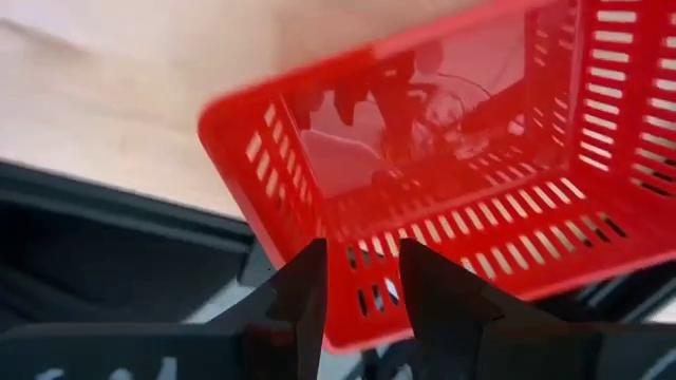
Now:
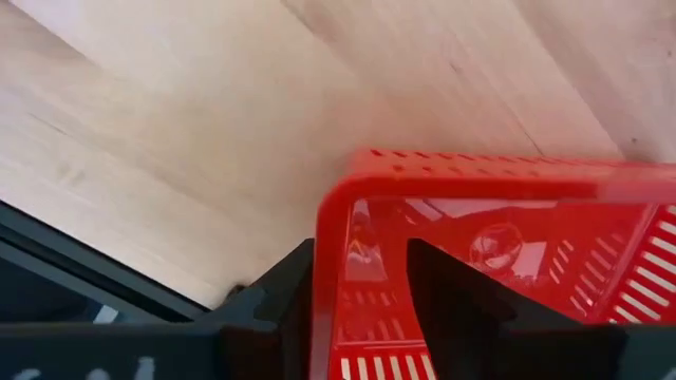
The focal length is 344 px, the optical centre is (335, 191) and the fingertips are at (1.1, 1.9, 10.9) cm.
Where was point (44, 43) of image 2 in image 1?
[51, 53]
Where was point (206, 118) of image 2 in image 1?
[192, 69]
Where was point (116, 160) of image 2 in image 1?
[141, 123]
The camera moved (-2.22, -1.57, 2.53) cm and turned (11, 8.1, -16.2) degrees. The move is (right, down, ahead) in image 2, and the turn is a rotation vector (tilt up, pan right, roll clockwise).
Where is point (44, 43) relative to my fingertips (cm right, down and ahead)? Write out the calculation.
Same point in image 1: (51, 53)
Lens distortion: small, but the parallax is too slight for a reliable depth
Depth ≈ 9.0 cm
Right of the camera = (x - centre x) · depth / focal length = (44 - 335) · 9.0 / 344 = -7.6 cm
Down from the camera = (y - centre y) · depth / focal length = (43 - 191) · 9.0 / 344 = -3.9 cm
From the fingertips = (right, down, depth) - fingertips = (-7.6, -3.9, 9.0) - (1.1, 1.9, 10.9) = (-8.7, -5.8, -1.9) cm
Would the fingertips close on that exact spot? no
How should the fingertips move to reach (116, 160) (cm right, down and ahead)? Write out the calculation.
Same point in image 1: (141, 123)
Lens distortion: small
Without the rotation = (141, 123) rotated by (-11, -8.1, 16.2) degrees = (100, 125)
Shift in y = 125 - 160 = -35 px
Pixels from centre = 125 - 191 = -66 px
Depth = (focal length · move down - pixels from centre · move ahead) / shift = (344 · (-1.57) - (-66) · 2.53) / (-35) = (-540.08 - (-166.98)) / (-35) = -373.1 / (-35) = 10.7 cm
Right of the camera = (x - centre x) · depth / focal length = (116 - 335) · 10.7 / 344 = -6.8 cm
Down from the camera = (y - centre y) · depth / focal length = (160 - 191) · 10.7 / 344 = -1.0 cm
From the fingertips = (right, down, depth) - fingertips = (-6.8, -1.0, 10.7) - (1.1, 1.9, 10.9) = (-7.9, -2.9, -0.2) cm
Would the fingertips close on that exact spot? no
